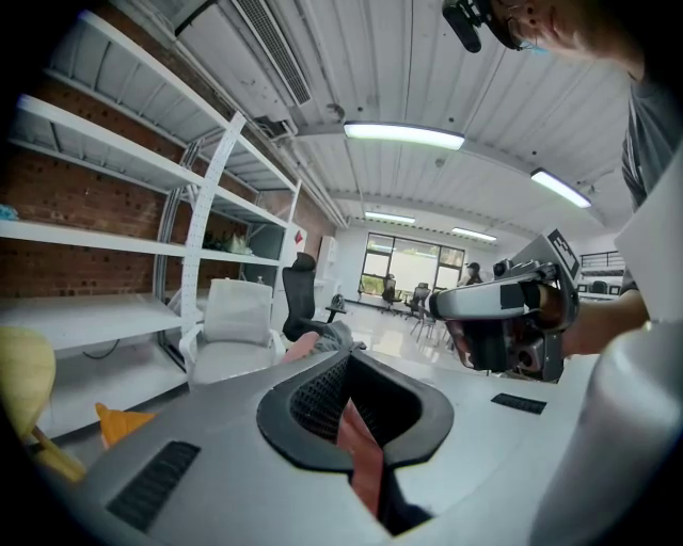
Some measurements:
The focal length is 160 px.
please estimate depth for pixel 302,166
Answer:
2.2 meters
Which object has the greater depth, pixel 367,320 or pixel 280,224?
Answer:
pixel 367,320
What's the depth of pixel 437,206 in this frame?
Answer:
3.2 meters
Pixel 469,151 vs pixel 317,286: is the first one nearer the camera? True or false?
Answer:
true
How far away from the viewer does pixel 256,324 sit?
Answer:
1.1 meters
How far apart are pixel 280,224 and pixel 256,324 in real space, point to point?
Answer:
1.0 meters
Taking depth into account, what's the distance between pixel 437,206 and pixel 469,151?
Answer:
2.0 meters
